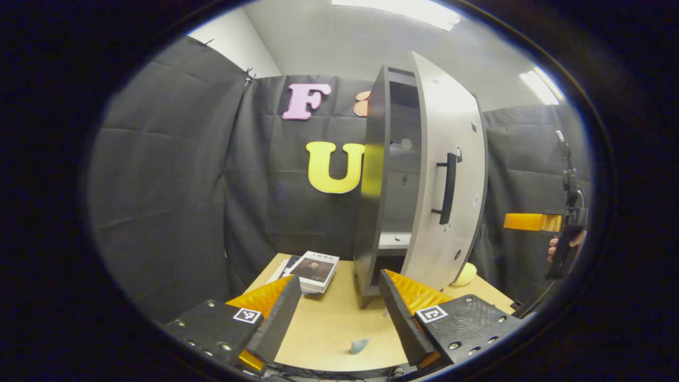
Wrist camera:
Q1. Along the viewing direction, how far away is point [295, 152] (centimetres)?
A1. It's roughly 96.3 centimetres from the lens.

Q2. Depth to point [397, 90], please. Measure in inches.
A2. Somewhere near 21.5 inches.

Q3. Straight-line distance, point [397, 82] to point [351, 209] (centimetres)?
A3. Roughly 76.0 centimetres.

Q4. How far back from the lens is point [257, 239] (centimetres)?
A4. I'd say 95.1 centimetres.

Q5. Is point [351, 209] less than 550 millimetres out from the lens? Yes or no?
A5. No.

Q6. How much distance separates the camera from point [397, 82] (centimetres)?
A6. Depth: 47.1 centimetres.

